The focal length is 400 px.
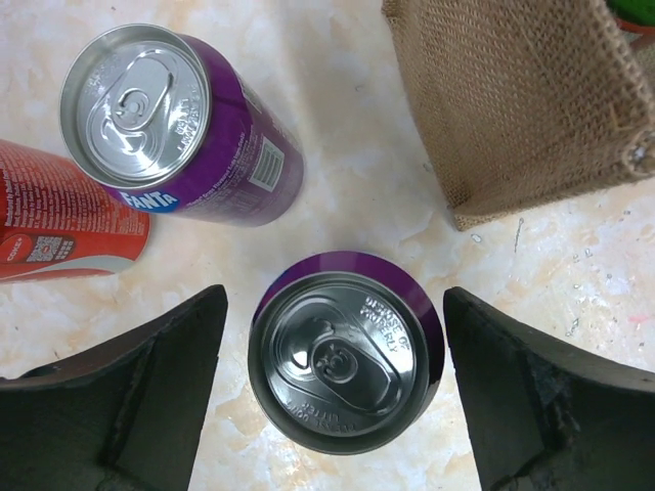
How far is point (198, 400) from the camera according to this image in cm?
12.0

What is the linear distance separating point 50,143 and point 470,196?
26.8 cm

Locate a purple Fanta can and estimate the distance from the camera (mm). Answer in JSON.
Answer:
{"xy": [179, 123], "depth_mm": 127}

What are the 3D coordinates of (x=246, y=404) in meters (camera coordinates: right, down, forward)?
(-0.052, 0.095, 0.239)

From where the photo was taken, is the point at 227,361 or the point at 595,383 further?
the point at 227,361

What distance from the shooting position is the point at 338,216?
232 mm

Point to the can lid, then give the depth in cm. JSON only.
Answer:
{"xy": [343, 353], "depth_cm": 11.6}

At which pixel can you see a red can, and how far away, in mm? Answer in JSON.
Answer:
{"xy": [61, 220], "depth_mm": 177}

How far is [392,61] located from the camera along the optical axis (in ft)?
0.750

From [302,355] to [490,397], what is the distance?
0.053 metres

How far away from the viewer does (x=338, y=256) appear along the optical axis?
0.416 ft

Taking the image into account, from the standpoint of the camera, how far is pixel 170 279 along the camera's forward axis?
0.813ft

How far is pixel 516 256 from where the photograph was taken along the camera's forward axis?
0.709 ft

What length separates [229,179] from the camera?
14.5cm

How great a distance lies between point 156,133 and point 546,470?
0.138 metres

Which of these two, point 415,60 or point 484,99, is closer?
point 484,99

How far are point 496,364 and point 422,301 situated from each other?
1.18 inches

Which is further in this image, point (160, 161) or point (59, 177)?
point (59, 177)

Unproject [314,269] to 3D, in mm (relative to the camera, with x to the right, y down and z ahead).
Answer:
(-5, 7, 121)

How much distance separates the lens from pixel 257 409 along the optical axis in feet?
0.779
